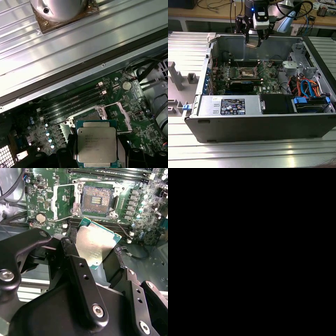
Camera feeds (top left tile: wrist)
How far off is the cpu near (97, 143) from whoever took this picture? Answer in a sentence.
Relative to the camera, the cpu near (97, 143) sits at a depth of 14.9 cm.
Report the depth value at the point at (147, 61). Answer in a sentence.
The z-distance from the camera to the point at (147, 61) is 33.3 cm.
How far does the camera sit from the point at (131, 103)? Answer in a sentence.
The z-distance from the camera to the point at (131, 103) is 31.1 cm.
